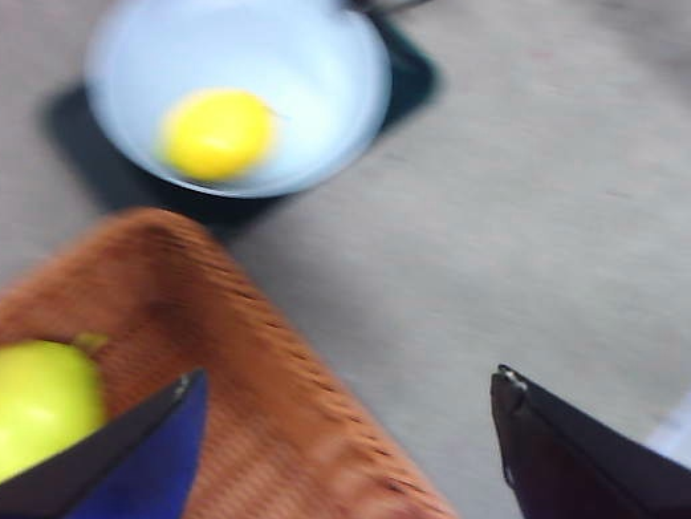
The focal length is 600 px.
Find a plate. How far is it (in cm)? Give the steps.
Location: (300, 65)
Opposite edges: (91, 41), (384, 114)
Apparent size = √((384 − 91)² + (114 − 41)²) = 302 px
True size ≈ 24.1 cm
Distance from the camera = focal length × true size / apparent size = 600 × 24.1 / 302 = 47.9 cm
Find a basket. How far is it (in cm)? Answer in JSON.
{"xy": [263, 410], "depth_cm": 36.4}
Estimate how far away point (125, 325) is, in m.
0.379
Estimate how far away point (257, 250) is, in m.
0.415
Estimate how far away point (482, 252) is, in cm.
42.5
